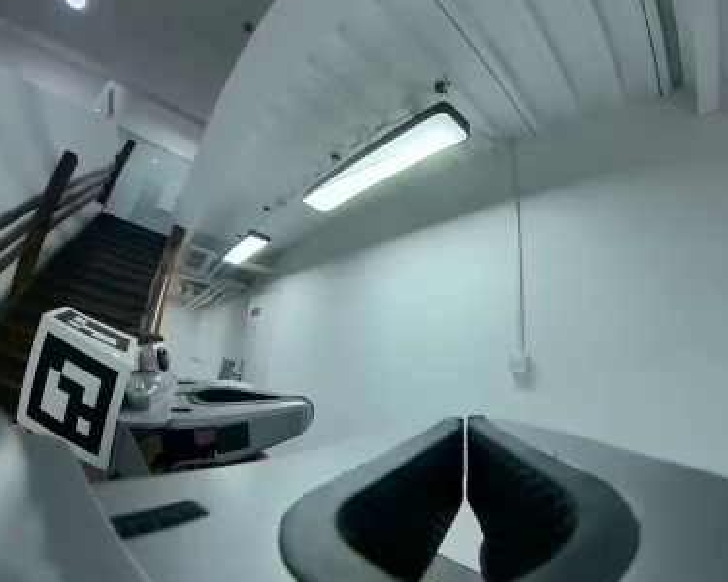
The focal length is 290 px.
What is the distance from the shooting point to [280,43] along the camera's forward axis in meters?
0.984

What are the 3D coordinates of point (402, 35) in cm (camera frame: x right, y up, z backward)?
(9.3, 112.9, -105.4)

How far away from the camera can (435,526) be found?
3.46 inches

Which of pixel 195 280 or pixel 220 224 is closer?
pixel 220 224

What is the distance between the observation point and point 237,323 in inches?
189.29

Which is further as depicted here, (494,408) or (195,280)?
(195,280)

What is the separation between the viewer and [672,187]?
69.3cm

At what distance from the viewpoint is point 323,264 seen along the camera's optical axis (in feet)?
9.560

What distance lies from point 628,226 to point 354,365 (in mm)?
1874

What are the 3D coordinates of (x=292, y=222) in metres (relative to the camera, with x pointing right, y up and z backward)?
(-0.763, 0.704, -3.121)

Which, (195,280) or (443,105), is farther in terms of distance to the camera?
(195,280)

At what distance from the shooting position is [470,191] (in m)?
1.601

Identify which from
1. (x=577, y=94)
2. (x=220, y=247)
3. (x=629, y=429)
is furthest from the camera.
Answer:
(x=220, y=247)

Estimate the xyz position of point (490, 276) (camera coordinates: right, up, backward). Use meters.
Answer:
(0.620, 0.071, -1.360)

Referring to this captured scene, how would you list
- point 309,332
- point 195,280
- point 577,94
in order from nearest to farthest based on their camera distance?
point 577,94 < point 309,332 < point 195,280

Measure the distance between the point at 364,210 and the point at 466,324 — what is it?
153.2cm

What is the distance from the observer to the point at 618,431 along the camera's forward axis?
0.732m

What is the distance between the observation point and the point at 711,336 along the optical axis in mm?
524

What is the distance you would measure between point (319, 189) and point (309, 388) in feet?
5.498

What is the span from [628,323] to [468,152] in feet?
4.449

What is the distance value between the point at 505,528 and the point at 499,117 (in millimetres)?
1736

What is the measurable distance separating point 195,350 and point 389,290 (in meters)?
6.216

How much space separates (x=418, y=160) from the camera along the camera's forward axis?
128.9 cm
